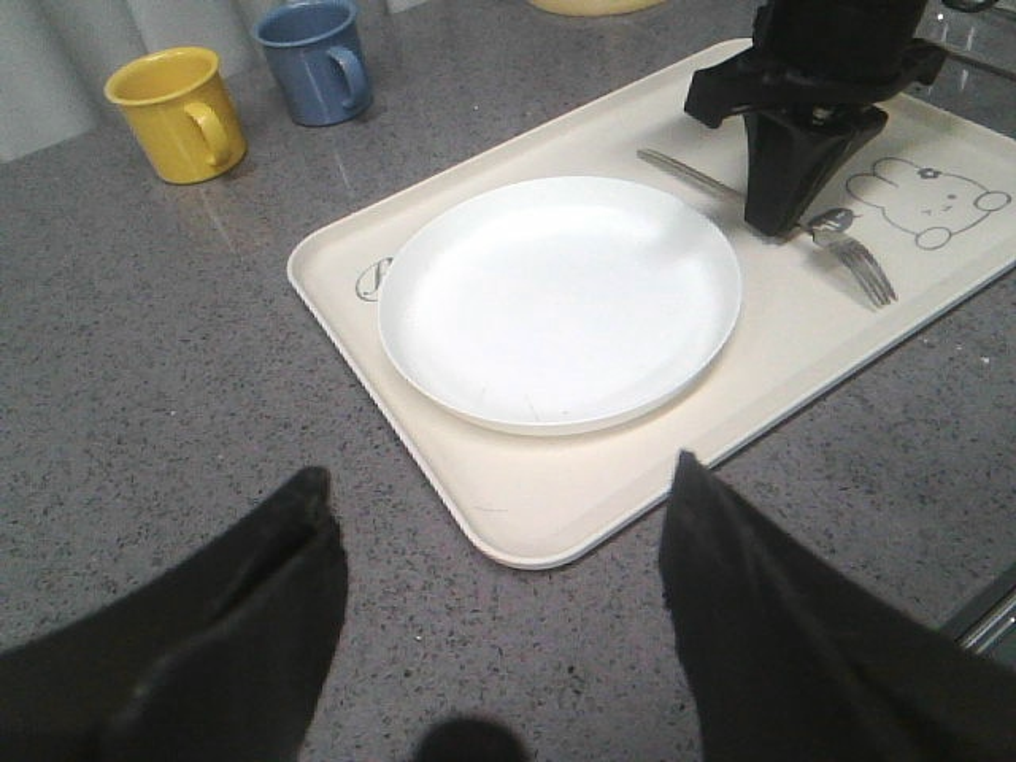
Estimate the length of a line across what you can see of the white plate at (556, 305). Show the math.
Real span ≈ 17.9 cm
Edge pixels: (380, 316), (740, 296)
Apparent span = √((740 − 380)² + (316 − 296)²) = 361 px
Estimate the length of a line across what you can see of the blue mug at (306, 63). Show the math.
Real span ≈ 6.6 cm
Edge pixels: (272, 70), (363, 54)
Apparent span = √((363 − 272)² + (70 − 54)²) = 92 px
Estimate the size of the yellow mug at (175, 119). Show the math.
Real span ≈ 9.2 cm
Edge pixels: (154, 53), (196, 181)
Apparent span = √((196 − 154)² + (181 − 53)²) = 135 px
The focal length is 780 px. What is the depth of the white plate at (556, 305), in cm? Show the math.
Distance from the camera = focal length × real span / apparent span = 780 × 17.9 / 361 = 38.7 cm
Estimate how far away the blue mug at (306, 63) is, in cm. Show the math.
Distance from the camera = focal length × real span / apparent span = 780 × 6.6 / 92 = 56.0 cm
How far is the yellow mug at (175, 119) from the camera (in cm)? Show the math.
Distance from the camera = focal length × real span / apparent span = 780 × 9.2 / 135 = 53.2 cm
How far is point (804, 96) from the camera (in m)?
0.356
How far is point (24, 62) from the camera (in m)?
0.586
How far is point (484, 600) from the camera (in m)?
0.303
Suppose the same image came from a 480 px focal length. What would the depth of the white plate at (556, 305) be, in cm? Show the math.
Distance from the camera = focal length × real span / apparent span = 480 × 17.9 / 361 = 23.8 cm
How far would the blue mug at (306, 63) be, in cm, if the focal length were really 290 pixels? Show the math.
Distance from the camera = focal length × real span / apparent span = 290 × 6.6 / 92 = 20.8 cm
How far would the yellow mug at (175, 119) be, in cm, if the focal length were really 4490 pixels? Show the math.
Distance from the camera = focal length × real span / apparent span = 4490 × 9.2 / 135 = 306.0 cm
